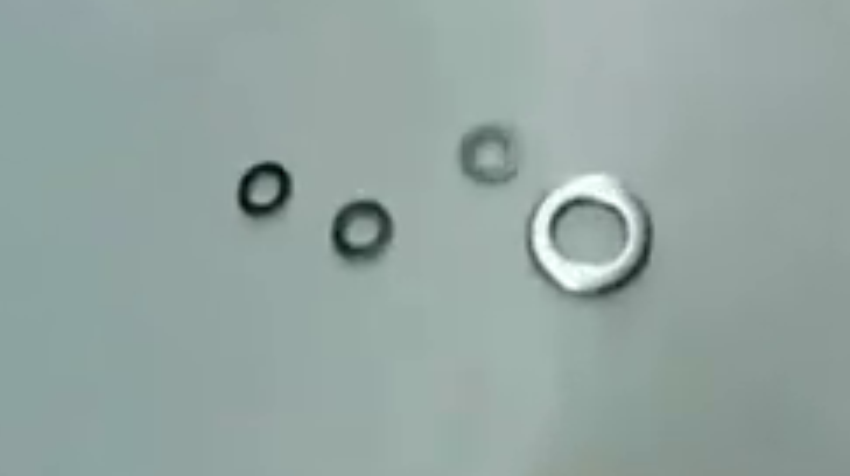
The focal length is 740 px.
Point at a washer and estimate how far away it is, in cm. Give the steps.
Location: (585, 190)
Edges: (548, 279), (632, 194)
Size in the image = √((632 - 548)² + (279 - 194)²) = 120 px
Physical size ≈ 3.6 cm
Depth = focal length · physical size / size in the image = 740 · 3.6 / 120 = 22.2 cm
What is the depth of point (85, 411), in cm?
20.0
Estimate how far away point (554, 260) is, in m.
0.217
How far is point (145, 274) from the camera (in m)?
0.220
